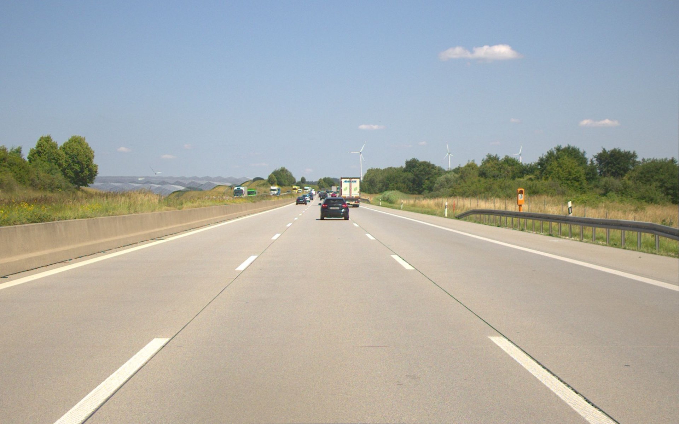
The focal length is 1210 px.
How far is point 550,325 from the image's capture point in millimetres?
14058

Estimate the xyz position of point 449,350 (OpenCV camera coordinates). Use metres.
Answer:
(1.10, 1.38, 11.81)

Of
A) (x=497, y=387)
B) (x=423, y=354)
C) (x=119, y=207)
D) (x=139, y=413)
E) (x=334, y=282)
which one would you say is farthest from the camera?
(x=119, y=207)

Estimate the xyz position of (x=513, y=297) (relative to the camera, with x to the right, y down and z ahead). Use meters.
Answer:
(2.59, 1.31, 17.81)

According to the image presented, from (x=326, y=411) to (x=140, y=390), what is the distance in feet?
5.42

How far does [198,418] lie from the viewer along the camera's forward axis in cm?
826

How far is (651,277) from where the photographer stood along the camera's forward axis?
22208 mm

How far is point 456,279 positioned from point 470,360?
408 inches

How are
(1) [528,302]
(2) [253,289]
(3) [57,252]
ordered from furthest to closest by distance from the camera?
(3) [57,252] → (2) [253,289] → (1) [528,302]

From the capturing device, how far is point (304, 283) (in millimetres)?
20153

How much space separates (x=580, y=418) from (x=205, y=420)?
2521 mm

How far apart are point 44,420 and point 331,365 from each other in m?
3.16

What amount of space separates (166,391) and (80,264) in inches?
658

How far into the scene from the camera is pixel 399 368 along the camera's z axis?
34.9 feet

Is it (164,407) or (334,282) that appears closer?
(164,407)

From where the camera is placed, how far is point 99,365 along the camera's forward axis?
34.9 ft

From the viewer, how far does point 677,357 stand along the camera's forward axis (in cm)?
1125

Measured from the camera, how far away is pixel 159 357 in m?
11.2

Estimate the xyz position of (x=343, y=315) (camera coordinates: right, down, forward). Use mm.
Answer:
(77, 1333, 15033)

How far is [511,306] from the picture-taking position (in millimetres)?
16349

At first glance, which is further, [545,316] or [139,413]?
[545,316]

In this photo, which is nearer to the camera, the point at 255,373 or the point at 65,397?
the point at 65,397

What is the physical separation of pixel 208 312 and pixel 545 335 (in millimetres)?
4497
